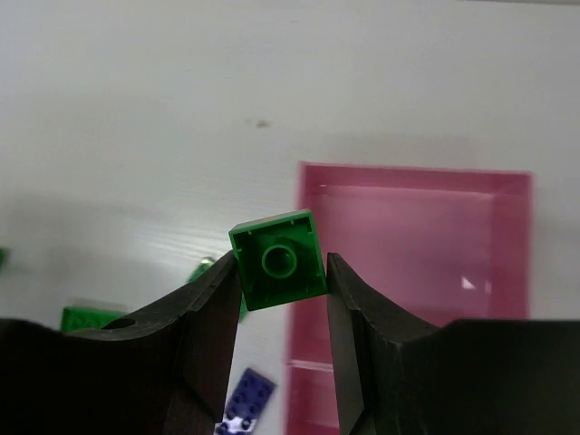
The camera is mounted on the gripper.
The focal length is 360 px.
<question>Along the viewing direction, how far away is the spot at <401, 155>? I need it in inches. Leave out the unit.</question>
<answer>13.0</answer>
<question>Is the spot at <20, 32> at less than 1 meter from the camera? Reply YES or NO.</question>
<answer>YES</answer>
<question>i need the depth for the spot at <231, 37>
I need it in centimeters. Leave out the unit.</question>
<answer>36.9</answer>
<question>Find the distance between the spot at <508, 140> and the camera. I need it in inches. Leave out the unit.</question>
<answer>12.6</answer>
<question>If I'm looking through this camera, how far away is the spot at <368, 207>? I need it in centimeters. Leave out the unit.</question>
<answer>32.8</answer>
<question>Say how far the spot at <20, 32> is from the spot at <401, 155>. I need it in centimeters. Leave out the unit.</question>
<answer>45.1</answer>
